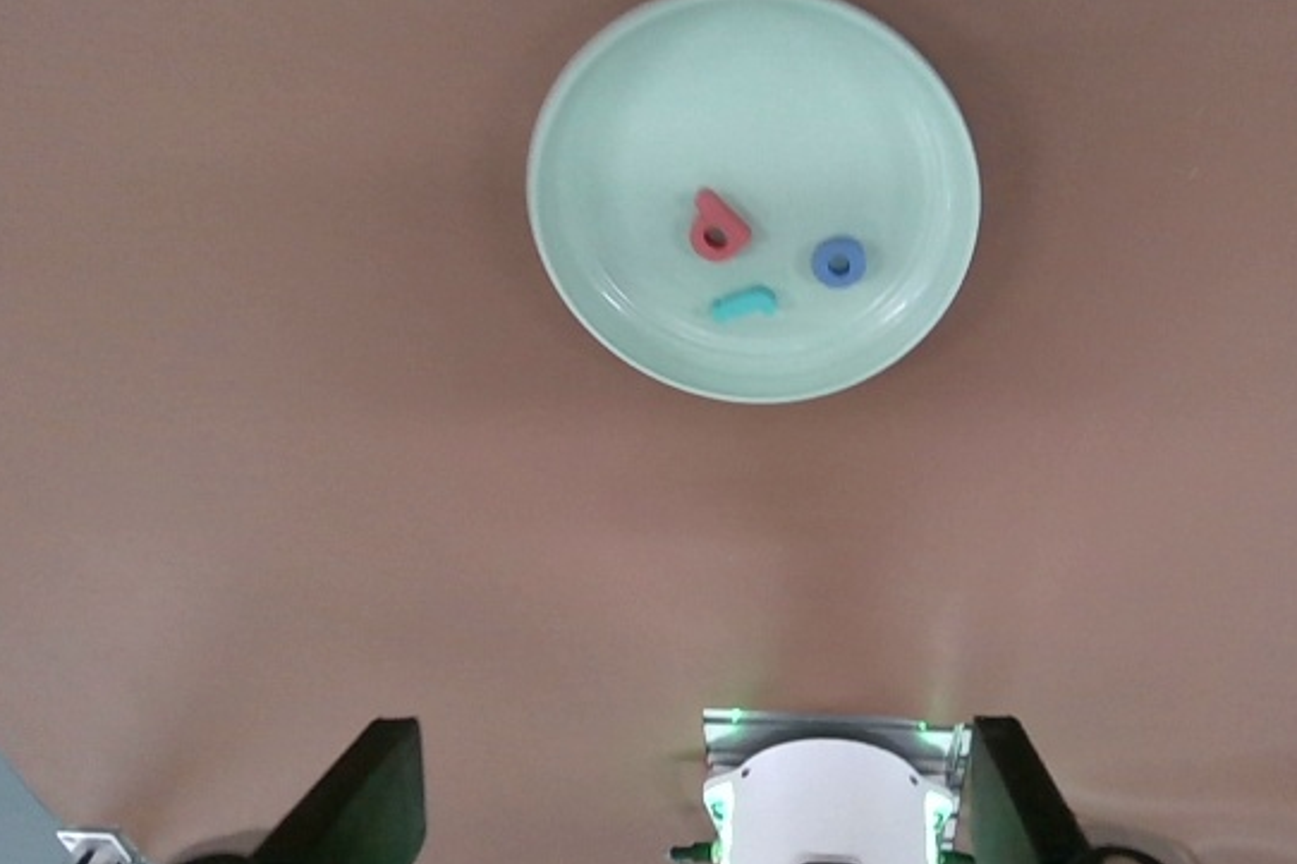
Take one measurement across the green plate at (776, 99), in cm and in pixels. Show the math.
True span ≈ 19.6 cm
Opposite edges: (530, 192), (977, 192)
Span in pixels = 977 - 530 = 447 px
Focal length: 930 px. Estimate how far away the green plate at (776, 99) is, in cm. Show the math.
Distance = focal length · true span / span in pixels = 930 · 19.6 / 447 = 40.8 cm
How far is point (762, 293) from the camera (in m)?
0.450
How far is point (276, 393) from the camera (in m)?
0.515
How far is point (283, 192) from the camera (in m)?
0.442
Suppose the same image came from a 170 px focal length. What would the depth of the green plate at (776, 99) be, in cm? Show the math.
Distance = focal length · true span / span in pixels = 170 · 19.6 / 447 = 7.5 cm
